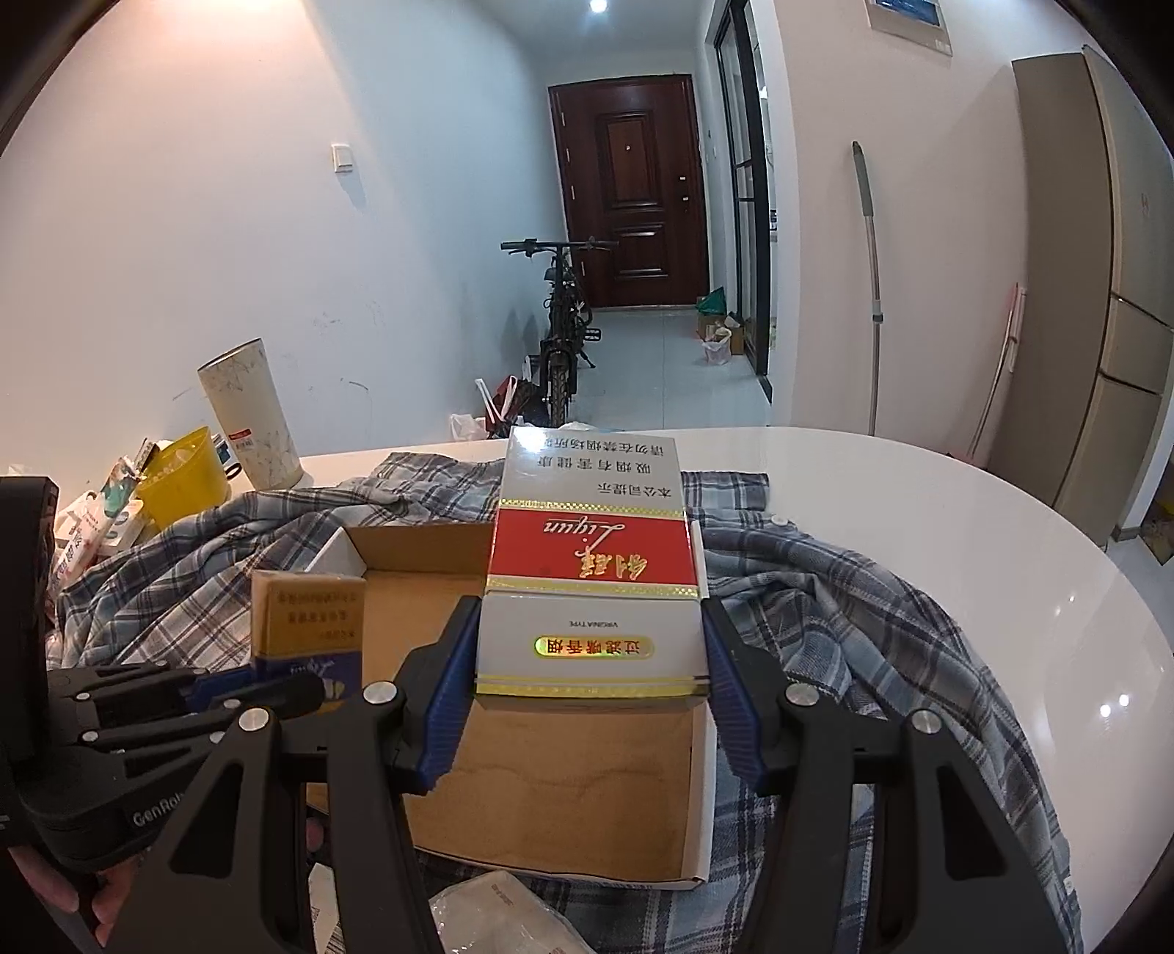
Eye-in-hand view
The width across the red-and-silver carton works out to 5.7 cm.
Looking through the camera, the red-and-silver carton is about 11.5 cm away.
